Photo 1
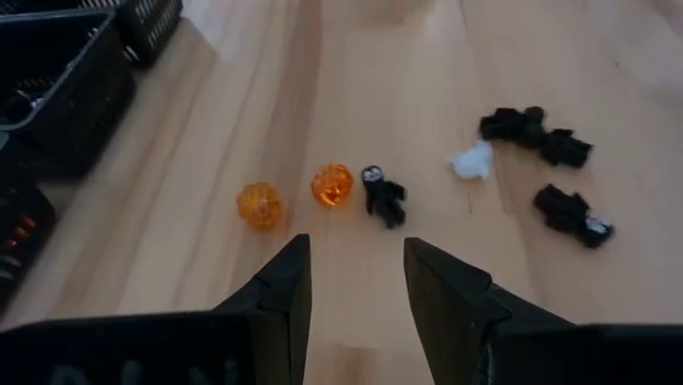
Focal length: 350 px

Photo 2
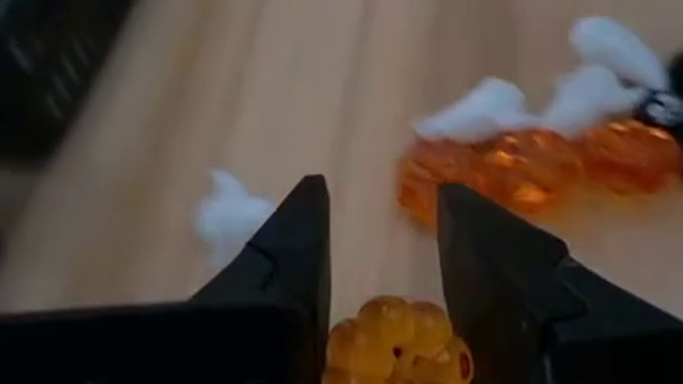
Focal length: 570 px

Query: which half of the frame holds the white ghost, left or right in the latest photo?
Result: right
